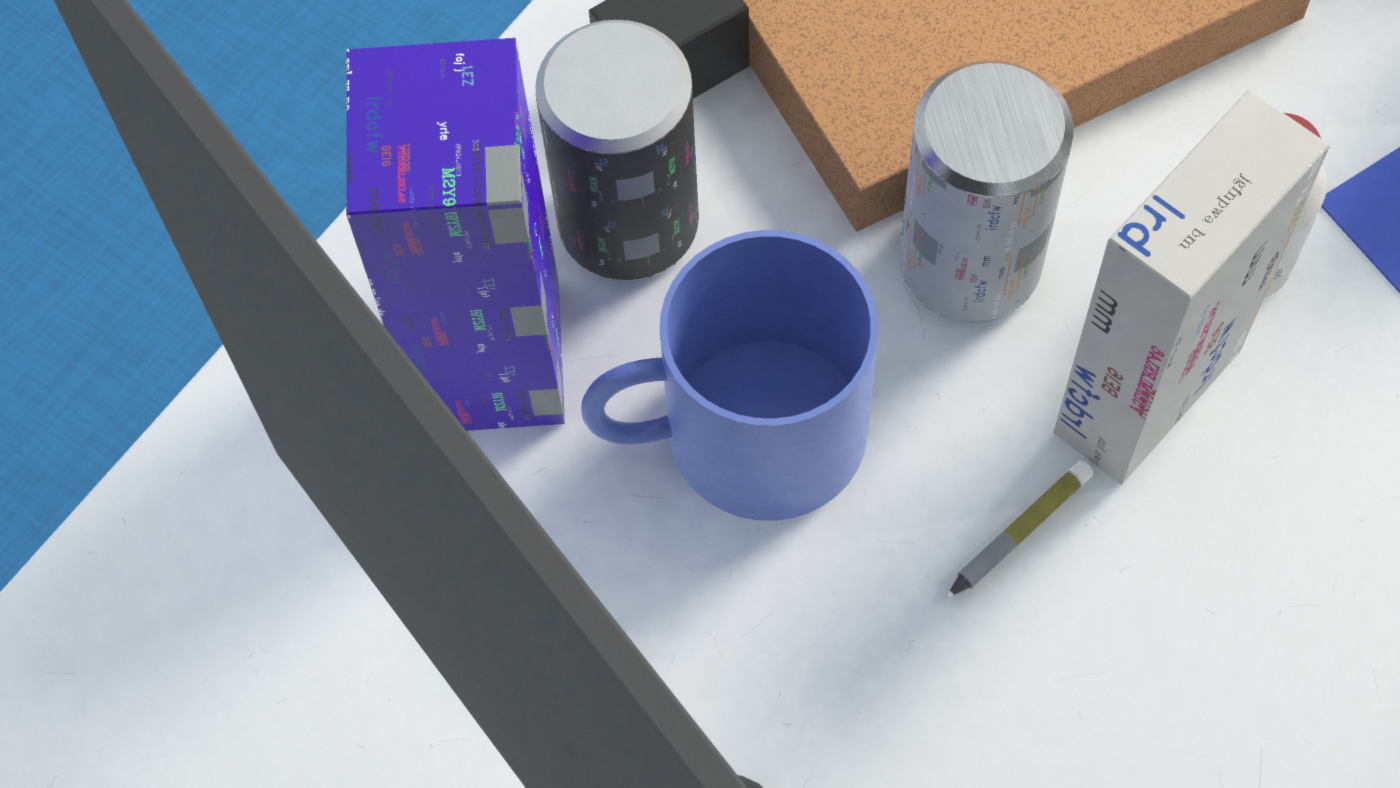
(1) What is the depth value of the mug at (758, 360)?
Solution: Somewhere near 102 cm.
(2) the depth at the can at (983, 189)?
Solution: Maybe 92 cm.
(3) How far is the point at (704, 98) from where the picture was taken?
Solution: Approximately 109 cm.
(4) The pen at (1021, 527) — depth?
Solution: The pen at (1021, 527) sits about 98 cm away.
(5) What distance is the point at (430, 188) from the camera at?
Solution: Looks like 84 cm.
(6) Check which of the point at (1144, 363) and the point at (1219, 109) is farther from the camera.
Solution: The point at (1219, 109) sits farther back.
